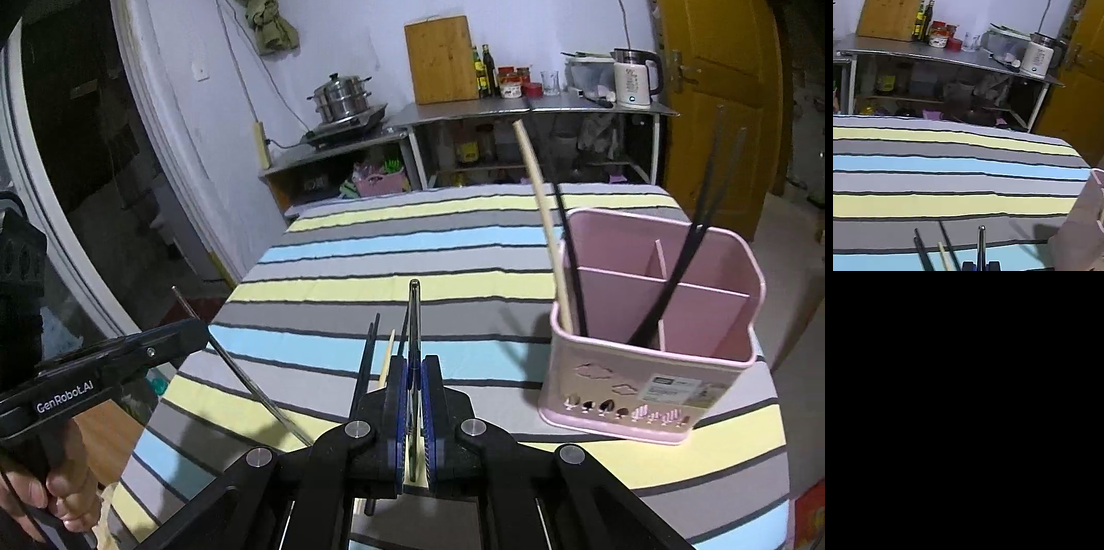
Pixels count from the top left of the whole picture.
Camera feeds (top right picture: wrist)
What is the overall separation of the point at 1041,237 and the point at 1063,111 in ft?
4.688

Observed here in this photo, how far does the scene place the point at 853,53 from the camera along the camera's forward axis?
105.3 cm

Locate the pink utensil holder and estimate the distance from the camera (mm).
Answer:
[1088, 249], 268 mm

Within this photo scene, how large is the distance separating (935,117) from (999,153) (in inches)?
38.97

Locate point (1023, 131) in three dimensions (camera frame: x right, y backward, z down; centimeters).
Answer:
(33.1, -155.2, -3.1)

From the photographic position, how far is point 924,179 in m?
0.421

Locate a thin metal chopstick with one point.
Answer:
[982, 245]

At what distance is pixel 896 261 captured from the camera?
27.6cm

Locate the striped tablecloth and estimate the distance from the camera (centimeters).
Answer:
[858, 210], 32.9 centimeters

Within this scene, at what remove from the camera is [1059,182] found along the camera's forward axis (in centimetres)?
52.6

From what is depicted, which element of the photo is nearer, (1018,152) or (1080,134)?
(1018,152)

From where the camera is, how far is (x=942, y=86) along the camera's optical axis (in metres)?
1.604

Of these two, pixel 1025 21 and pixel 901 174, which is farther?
pixel 1025 21

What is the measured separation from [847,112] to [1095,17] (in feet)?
4.803

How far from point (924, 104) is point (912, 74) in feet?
0.676

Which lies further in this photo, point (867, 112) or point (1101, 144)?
point (1101, 144)

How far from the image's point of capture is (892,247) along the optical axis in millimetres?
291

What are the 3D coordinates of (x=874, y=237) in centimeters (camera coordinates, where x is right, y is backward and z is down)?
(-12.1, -29.7, 12.4)

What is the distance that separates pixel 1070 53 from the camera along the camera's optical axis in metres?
1.439

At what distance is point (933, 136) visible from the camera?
55.6cm
